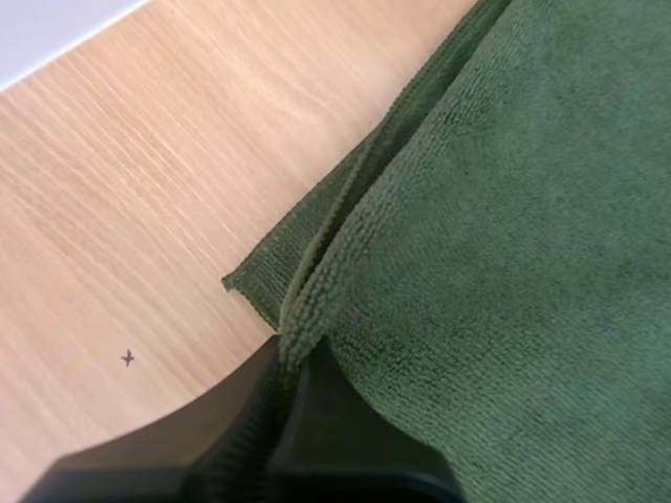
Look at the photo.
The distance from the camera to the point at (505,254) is 16.3 cm.
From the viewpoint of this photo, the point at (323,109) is 17.3 cm away.
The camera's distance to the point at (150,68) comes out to 16.8 cm.
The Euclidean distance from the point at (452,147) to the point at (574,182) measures 5.8 cm.
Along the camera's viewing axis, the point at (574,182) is 17.2 cm out.
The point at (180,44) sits 17.1 cm from the camera.
